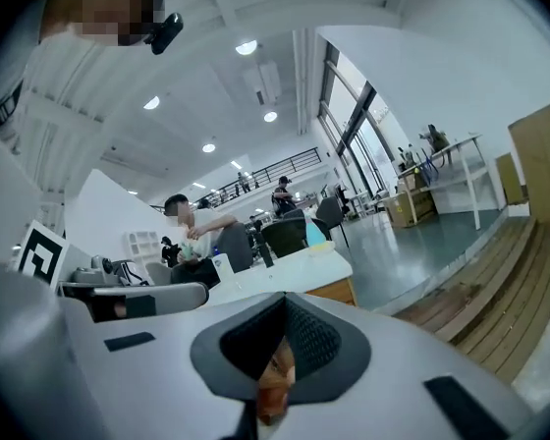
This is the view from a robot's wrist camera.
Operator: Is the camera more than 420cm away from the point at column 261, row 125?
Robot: yes
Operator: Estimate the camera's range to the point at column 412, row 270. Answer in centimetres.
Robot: 78.5cm
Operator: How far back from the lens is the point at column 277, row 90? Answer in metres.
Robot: 4.128m
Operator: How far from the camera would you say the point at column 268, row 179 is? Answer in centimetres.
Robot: 658.7cm
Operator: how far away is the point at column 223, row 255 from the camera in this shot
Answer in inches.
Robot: 29.3in
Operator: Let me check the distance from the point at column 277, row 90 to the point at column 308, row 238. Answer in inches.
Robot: 223.3in
